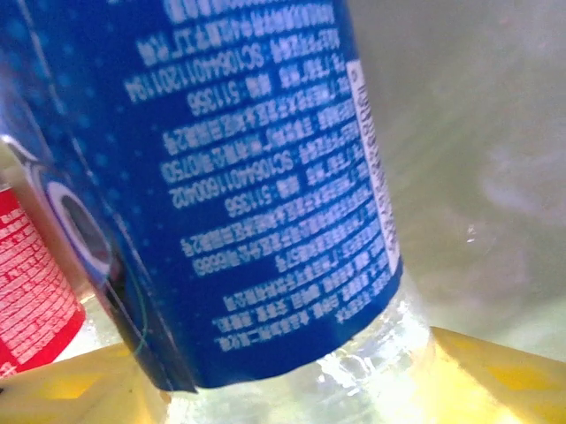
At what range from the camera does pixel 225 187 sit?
54 mm

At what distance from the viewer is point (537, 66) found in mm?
76

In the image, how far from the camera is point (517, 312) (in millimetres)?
99

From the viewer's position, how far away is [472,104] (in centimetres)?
8.1

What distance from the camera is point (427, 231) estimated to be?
0.308ft

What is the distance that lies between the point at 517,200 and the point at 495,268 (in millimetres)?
21

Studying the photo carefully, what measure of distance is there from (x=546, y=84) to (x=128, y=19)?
8.6cm

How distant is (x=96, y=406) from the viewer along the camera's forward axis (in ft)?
0.197

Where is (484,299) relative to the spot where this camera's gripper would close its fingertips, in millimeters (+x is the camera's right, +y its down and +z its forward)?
(56, -11, 6)

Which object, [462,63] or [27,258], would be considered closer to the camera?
[462,63]

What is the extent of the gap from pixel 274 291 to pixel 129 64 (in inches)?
1.63

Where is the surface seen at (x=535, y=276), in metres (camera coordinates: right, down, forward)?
(0.069, 0.018, 0.094)

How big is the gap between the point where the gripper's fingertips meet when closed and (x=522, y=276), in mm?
67

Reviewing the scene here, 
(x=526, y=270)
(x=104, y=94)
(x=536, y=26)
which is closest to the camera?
(x=104, y=94)

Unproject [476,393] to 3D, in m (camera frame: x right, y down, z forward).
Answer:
(0.036, 0.034, 0.064)

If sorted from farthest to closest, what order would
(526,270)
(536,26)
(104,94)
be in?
(526,270) > (536,26) > (104,94)

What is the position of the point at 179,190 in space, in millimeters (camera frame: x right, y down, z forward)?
(-16, -3, 53)

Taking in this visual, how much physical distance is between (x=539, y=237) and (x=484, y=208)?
0.017 meters

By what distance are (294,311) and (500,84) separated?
0.069m

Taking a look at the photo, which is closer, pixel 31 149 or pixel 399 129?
pixel 31 149

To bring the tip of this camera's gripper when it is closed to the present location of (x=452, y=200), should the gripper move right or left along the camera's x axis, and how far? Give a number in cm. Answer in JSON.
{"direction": "right", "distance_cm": 4.2}

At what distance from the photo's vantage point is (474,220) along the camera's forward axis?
3.58 inches

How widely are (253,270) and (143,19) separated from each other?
40mm

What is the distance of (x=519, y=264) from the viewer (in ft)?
0.307

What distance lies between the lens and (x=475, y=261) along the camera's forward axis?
0.312ft
